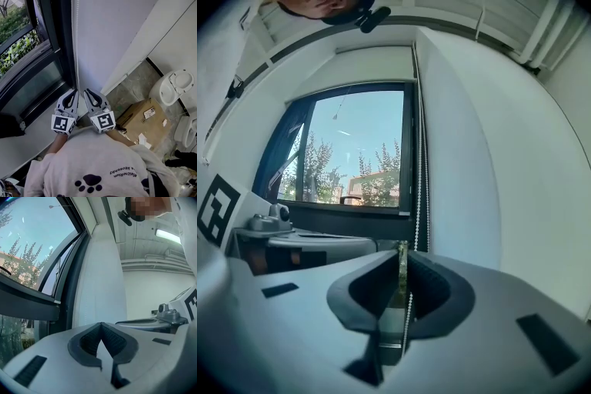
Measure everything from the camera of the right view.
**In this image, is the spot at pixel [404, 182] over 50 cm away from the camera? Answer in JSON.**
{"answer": false}

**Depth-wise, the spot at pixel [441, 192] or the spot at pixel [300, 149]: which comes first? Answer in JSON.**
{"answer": "spot at pixel [441, 192]"}

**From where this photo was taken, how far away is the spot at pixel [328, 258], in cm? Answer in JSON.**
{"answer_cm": 8.3}

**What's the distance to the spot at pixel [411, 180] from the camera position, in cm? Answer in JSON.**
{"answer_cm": 35.6}

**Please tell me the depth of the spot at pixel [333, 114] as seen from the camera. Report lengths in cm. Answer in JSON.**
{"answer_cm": 57.4}

